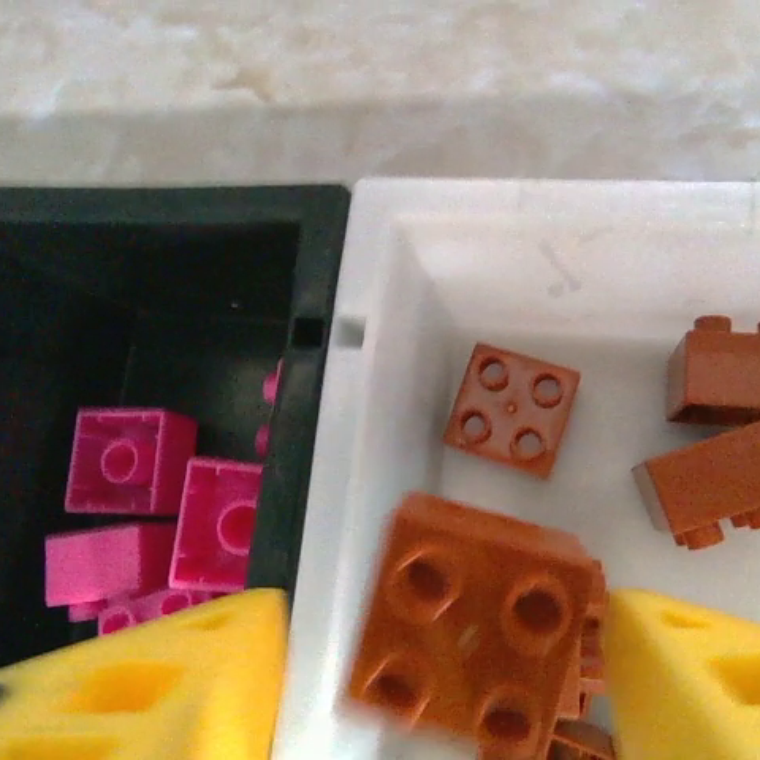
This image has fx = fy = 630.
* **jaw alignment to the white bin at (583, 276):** Right: 3.3 cm and up: 3.2 cm.
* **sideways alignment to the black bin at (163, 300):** Left: 9.2 cm.
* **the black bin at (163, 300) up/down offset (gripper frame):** Up: 0.9 cm.
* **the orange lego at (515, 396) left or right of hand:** Right.
